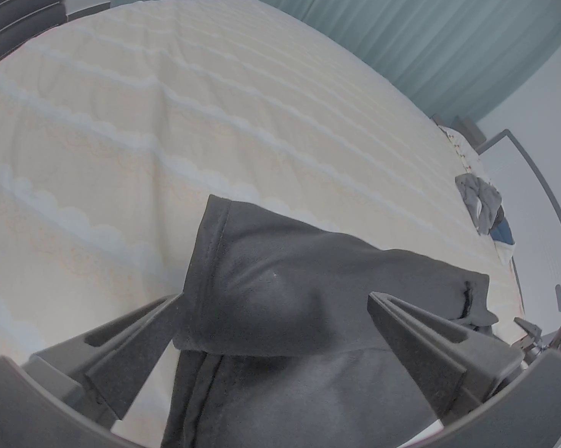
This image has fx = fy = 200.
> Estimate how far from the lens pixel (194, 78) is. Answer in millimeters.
approx. 183 mm
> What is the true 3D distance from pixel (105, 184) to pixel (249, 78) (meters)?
approx. 0.232 m
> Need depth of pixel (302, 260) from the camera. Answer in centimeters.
approx. 14.2 cm
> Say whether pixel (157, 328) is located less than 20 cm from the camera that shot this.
yes
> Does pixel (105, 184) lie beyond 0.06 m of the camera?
yes
